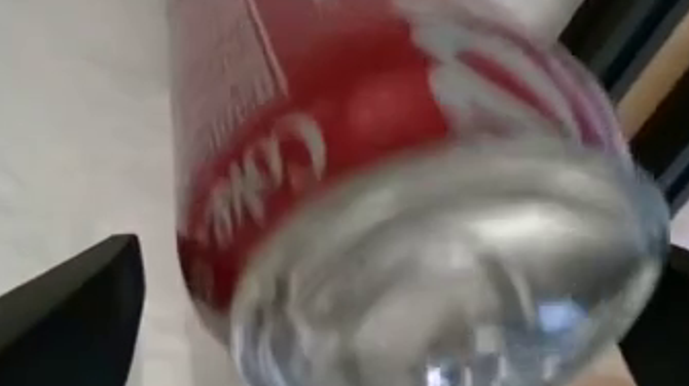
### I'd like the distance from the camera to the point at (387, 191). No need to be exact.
7 centimetres.

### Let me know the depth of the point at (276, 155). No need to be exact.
7 centimetres.

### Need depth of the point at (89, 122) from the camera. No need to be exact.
19 centimetres.

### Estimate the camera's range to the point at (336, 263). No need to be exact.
7 centimetres.

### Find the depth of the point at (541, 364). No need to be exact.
8 centimetres.

